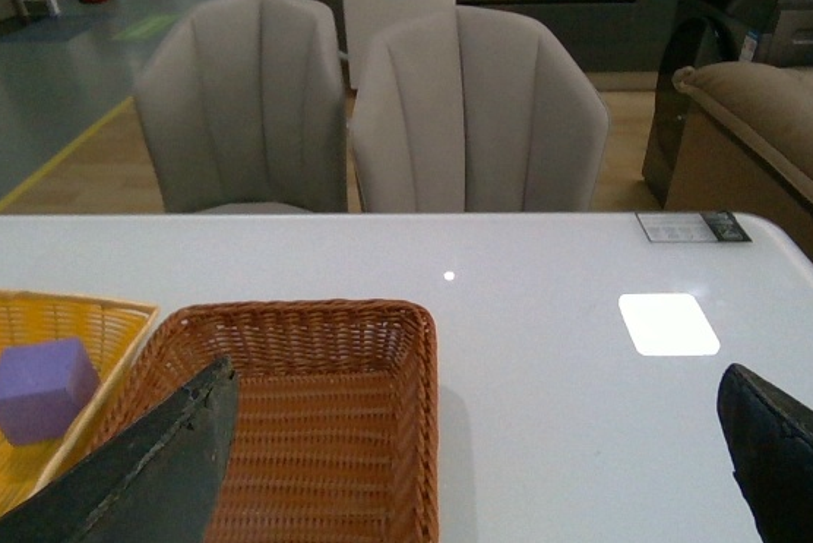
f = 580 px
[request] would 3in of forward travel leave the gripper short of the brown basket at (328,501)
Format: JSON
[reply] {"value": true}
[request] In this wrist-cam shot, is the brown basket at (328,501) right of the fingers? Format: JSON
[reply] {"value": false}
